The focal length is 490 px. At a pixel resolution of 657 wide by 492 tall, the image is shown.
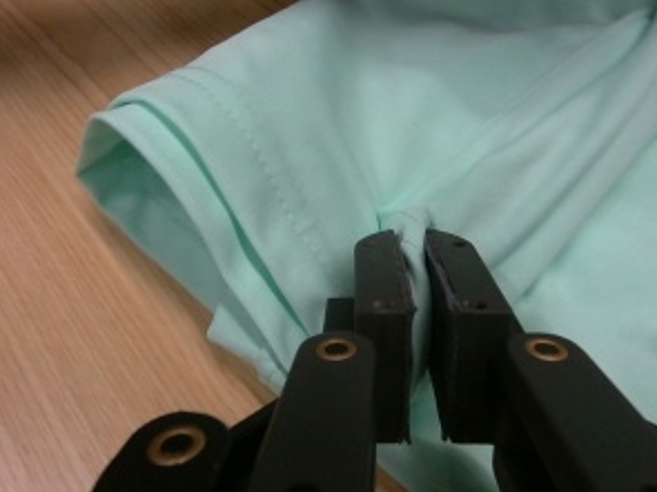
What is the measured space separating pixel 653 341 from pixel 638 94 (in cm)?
8.4

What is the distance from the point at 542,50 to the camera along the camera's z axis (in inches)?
6.20

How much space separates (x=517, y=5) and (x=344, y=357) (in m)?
0.156

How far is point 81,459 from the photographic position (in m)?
0.108

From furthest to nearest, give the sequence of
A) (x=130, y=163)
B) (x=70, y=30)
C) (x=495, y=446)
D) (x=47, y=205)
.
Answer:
1. (x=70, y=30)
2. (x=47, y=205)
3. (x=130, y=163)
4. (x=495, y=446)

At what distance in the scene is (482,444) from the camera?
0.076m

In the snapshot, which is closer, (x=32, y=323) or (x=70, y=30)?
(x=32, y=323)

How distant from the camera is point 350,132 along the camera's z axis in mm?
131

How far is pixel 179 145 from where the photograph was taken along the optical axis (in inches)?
3.86

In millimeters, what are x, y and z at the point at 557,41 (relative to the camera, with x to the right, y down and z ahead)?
(79, -70, 159)

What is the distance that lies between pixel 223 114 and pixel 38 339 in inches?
2.86

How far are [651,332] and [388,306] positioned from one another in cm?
5.3

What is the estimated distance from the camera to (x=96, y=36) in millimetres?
184

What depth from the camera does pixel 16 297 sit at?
0.130m

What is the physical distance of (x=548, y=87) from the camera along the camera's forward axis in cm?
14.4

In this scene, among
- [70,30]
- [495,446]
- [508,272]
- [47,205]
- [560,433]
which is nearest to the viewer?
[560,433]

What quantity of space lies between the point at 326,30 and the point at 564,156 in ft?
0.300

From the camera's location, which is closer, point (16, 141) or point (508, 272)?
point (508, 272)

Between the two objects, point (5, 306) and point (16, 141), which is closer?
point (5, 306)

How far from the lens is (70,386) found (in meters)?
0.116

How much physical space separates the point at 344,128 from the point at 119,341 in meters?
0.078

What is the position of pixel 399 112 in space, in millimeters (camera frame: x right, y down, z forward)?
(21, -38, 138)

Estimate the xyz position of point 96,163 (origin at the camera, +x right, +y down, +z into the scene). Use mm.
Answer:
(-56, -20, 122)
